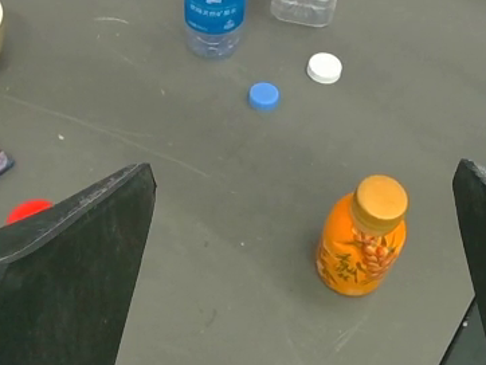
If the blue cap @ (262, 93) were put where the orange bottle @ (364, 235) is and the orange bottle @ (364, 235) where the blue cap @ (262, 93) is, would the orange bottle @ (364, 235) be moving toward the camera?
no
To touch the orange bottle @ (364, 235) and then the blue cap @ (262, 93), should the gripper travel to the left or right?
left
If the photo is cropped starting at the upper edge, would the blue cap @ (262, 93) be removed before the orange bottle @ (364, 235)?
yes
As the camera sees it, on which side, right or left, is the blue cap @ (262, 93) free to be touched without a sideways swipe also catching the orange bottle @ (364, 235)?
left
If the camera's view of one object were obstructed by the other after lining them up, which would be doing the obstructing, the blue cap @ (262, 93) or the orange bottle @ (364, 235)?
the orange bottle
